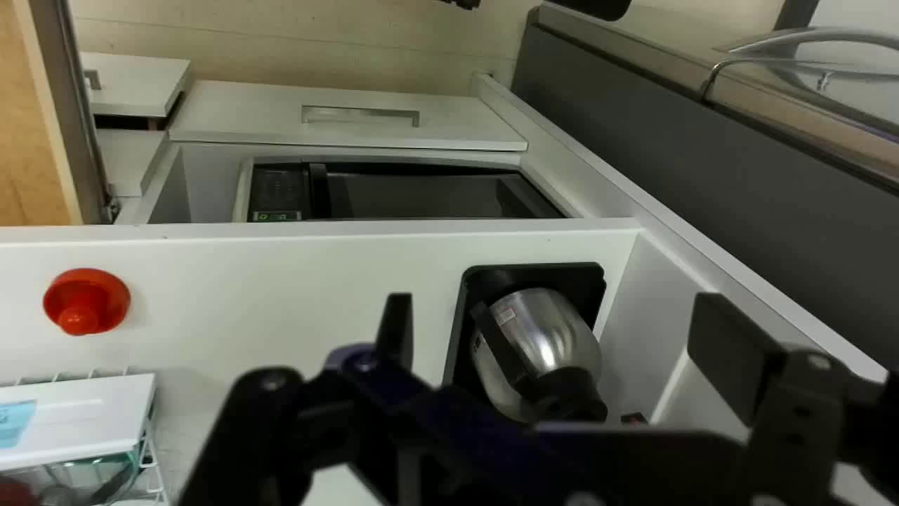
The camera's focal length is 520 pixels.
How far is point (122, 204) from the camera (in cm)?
69.9
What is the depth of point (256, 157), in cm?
94.6
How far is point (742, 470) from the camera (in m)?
0.075
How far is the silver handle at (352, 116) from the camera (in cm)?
108.4
